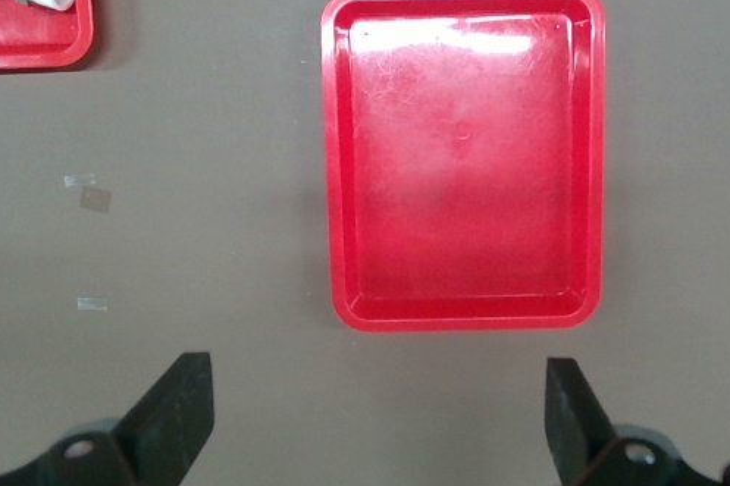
Taken left-right from the claw, the red tray at (x=466, y=90) is located 2.3 in to the right.
The range from the camera to the red tray at (x=466, y=90) is 22.1 in.
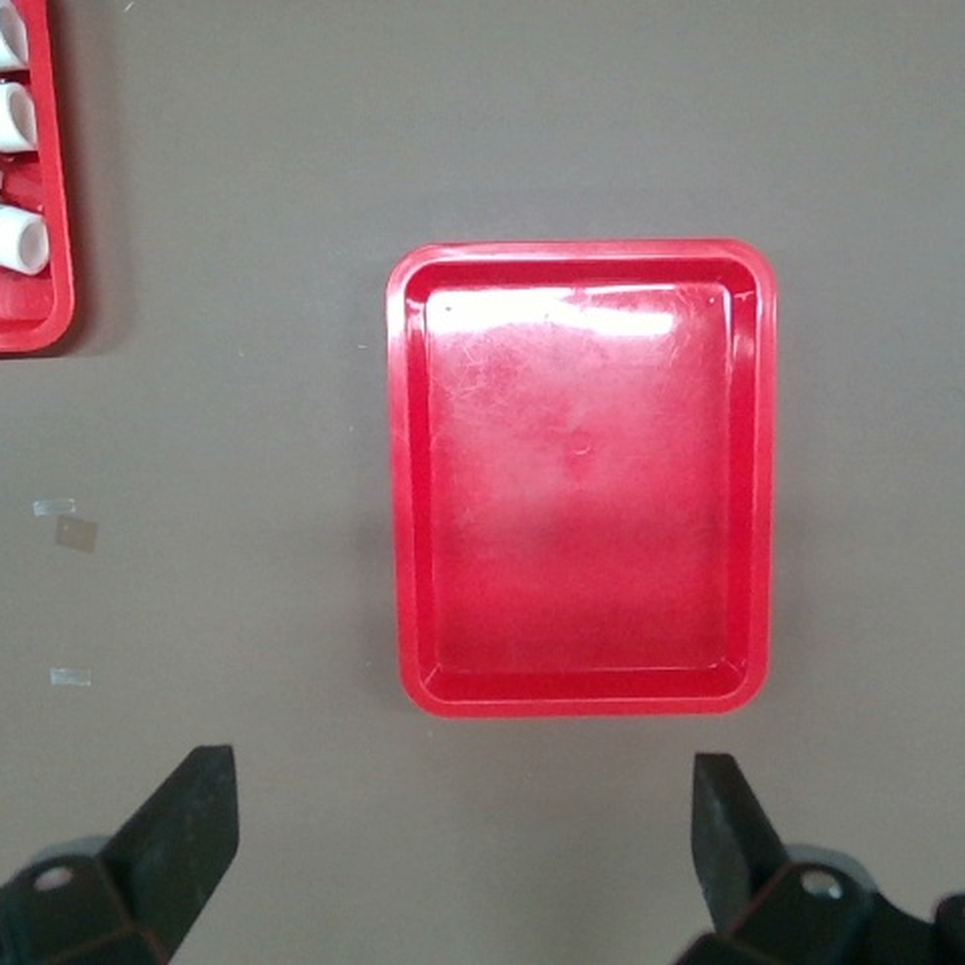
Taken left-right from the claw, the red tray at (x=584, y=382) is located 2.3 in to the right.
The range from the camera to the red tray at (x=584, y=382) is 22.0 in.
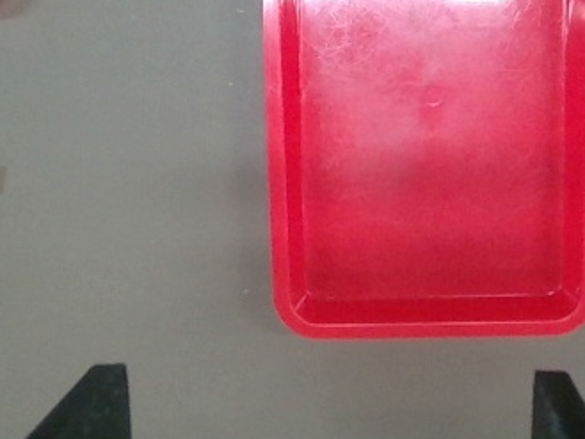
Taken left-right from the claw, the red tray at (x=436, y=43) is located 2.3 in to the right.
The range from the camera to the red tray at (x=436, y=43) is 22.0 in.
